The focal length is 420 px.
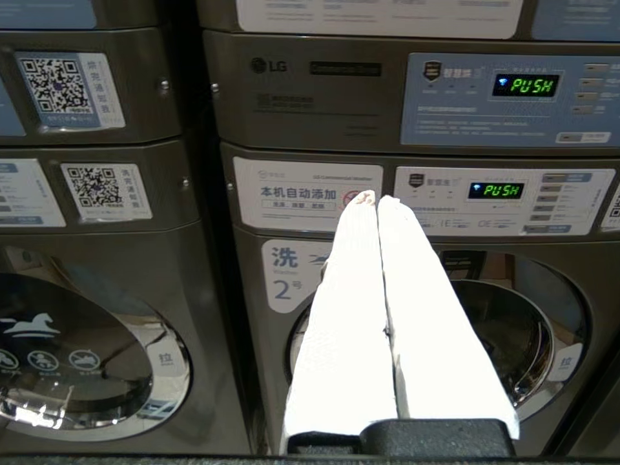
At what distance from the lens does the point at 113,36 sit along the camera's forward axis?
18.18 inches

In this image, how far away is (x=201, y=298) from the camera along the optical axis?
718 millimetres

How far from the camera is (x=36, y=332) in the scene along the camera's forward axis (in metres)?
0.77

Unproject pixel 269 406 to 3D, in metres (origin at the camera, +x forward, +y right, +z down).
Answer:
(0.882, -0.083, 0.362)

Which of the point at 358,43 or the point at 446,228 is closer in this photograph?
the point at 358,43

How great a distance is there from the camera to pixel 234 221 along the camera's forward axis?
61.4 centimetres

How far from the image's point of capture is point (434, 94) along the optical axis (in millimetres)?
458

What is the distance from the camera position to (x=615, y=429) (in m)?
0.84

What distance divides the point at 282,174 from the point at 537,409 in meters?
0.72

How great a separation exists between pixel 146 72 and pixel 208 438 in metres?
0.80

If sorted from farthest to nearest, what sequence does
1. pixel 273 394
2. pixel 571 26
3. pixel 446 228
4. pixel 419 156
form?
1. pixel 273 394
2. pixel 446 228
3. pixel 419 156
4. pixel 571 26

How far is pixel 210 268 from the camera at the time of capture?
2.283 ft

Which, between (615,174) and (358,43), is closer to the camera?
(358,43)

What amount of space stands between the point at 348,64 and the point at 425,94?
0.09 meters

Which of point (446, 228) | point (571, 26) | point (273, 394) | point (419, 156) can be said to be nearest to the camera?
point (571, 26)

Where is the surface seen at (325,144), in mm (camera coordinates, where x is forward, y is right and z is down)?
(507, 19, -105)

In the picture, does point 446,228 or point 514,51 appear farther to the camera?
point 446,228

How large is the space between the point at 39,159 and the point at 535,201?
0.63m

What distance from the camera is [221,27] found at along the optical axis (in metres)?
0.45

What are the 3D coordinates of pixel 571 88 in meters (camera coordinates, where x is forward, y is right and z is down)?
(0.446, 0.287, -0.158)

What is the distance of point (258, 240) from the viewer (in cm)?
61.0

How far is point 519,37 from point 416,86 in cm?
11.2

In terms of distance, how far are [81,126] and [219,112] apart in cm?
16.6
